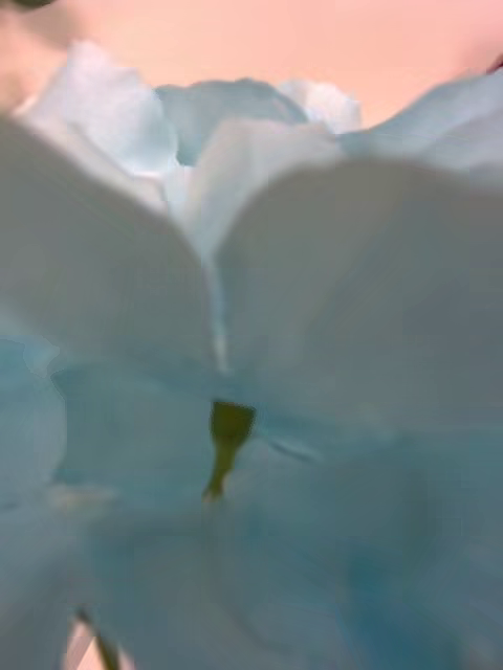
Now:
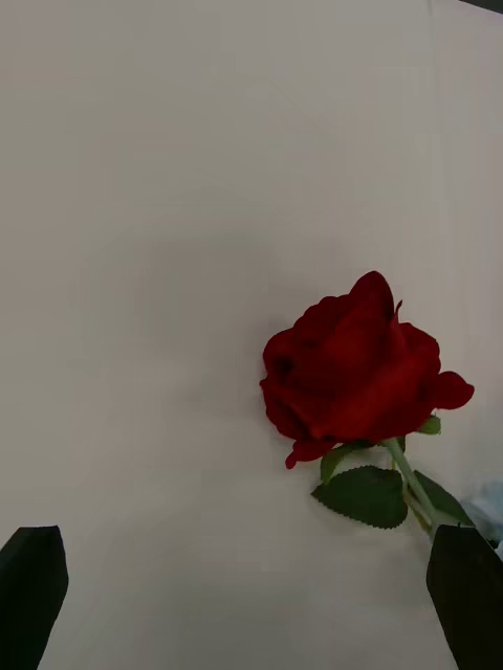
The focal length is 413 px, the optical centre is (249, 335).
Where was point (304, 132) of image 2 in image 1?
out of view
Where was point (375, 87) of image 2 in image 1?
out of view
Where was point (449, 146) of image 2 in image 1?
out of view
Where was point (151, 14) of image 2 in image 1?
out of view
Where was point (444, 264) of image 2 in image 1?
out of view
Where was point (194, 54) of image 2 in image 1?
out of view
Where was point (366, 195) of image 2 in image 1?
out of view
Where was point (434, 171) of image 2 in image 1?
out of view
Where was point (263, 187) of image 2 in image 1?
out of view
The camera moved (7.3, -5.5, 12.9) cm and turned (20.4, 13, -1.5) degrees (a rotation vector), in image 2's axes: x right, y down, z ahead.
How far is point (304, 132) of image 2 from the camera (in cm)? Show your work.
Match in image 1: out of view, so can't triangulate
Estimated depth ≈ 24.6 cm
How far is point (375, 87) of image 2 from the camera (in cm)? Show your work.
Match in image 1: out of view, so can't triangulate
Estimated depth ≈ 26.8 cm
